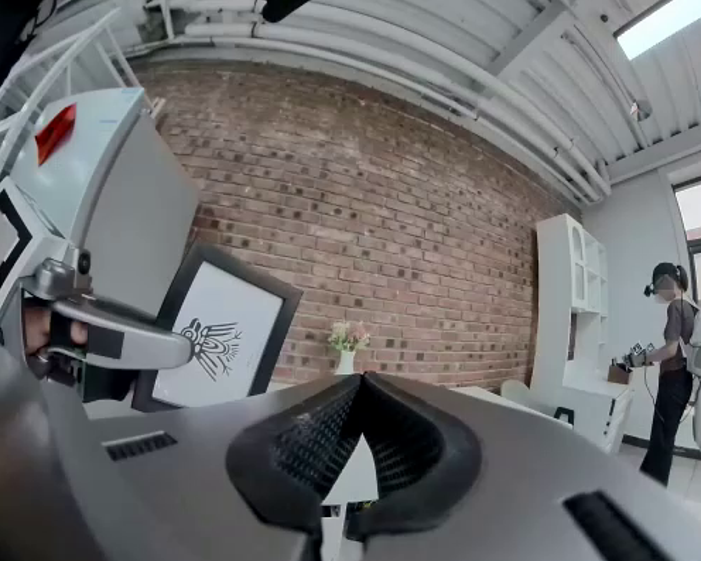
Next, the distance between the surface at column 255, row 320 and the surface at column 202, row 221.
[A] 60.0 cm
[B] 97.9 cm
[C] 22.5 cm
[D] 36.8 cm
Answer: B
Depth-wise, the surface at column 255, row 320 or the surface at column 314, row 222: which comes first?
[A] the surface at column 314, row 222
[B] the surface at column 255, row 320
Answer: B
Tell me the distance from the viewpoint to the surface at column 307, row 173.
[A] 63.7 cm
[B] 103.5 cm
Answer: B
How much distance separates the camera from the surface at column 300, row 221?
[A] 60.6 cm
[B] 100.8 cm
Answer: B
